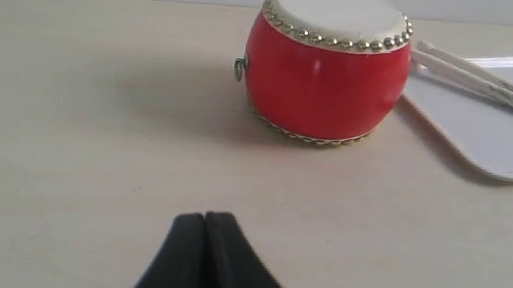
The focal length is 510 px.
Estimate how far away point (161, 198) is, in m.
0.371
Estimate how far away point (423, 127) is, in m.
0.475
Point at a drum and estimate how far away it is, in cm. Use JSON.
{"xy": [323, 62], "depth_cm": 38.3}
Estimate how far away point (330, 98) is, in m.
0.395
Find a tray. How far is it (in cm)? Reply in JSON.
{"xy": [492, 135], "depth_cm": 47.3}
